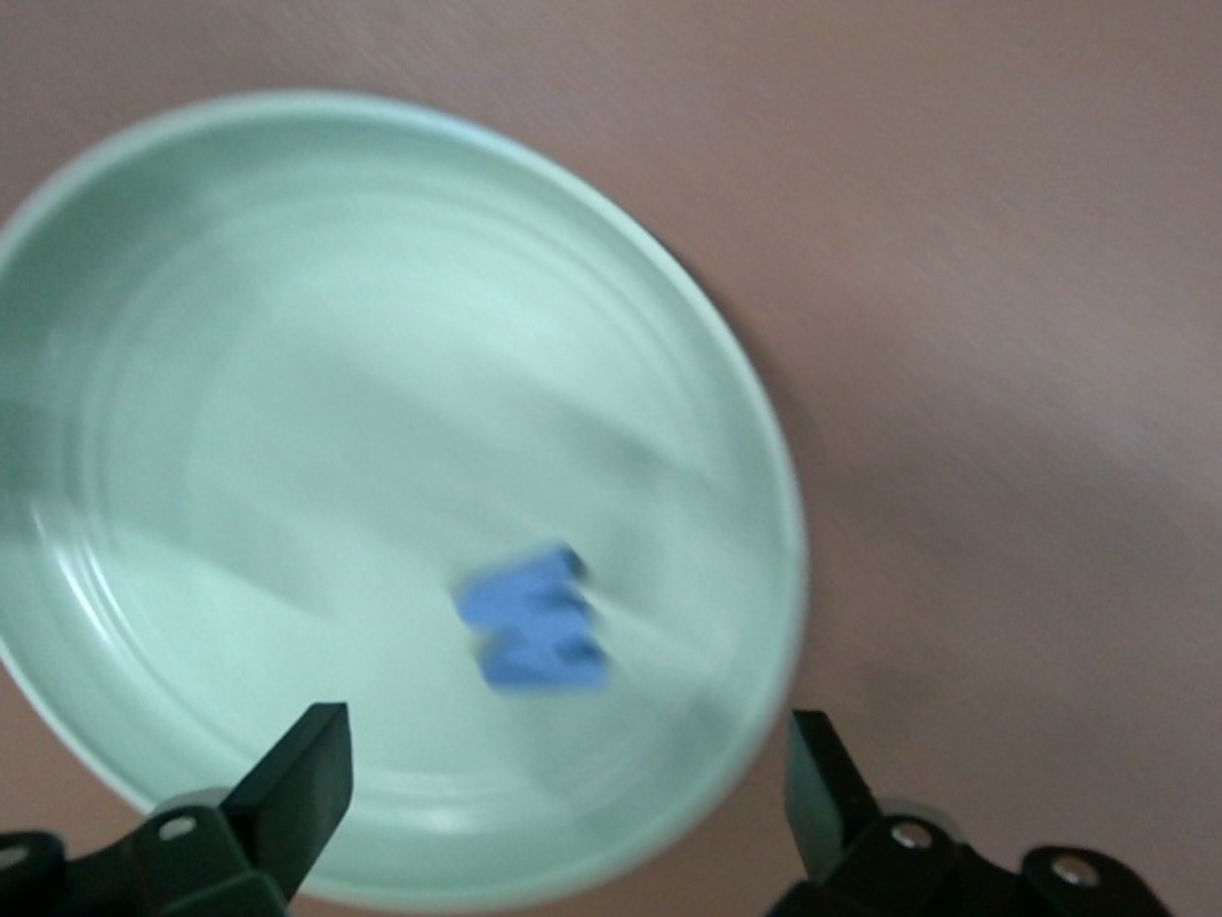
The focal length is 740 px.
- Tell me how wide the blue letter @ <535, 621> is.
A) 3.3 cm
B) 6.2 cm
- A)
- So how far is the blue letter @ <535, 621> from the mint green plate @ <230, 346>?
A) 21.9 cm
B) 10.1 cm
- B)
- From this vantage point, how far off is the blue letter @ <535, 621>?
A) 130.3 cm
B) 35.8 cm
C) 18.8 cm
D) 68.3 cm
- C)
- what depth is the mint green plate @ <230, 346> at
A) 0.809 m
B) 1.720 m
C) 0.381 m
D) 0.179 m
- D)
